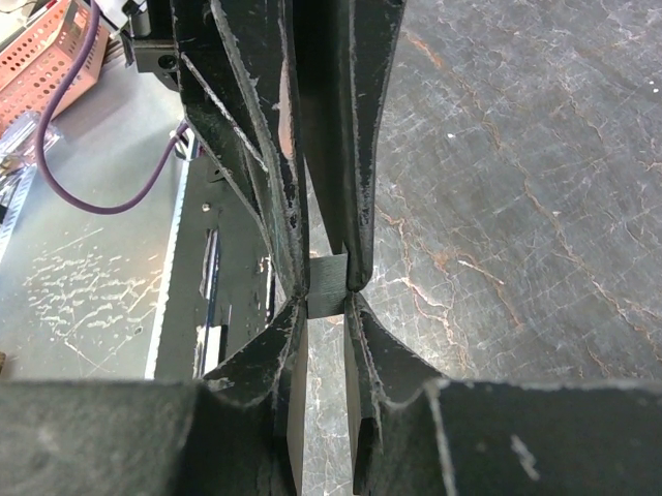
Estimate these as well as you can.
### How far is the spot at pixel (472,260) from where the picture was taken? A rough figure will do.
around 29 cm

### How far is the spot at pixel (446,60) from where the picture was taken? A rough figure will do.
around 39 cm

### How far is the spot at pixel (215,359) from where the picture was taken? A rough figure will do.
around 36 cm

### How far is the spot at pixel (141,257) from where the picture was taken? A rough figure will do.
around 46 cm

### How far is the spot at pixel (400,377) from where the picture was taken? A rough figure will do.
around 8 cm

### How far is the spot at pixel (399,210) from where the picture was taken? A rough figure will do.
around 34 cm

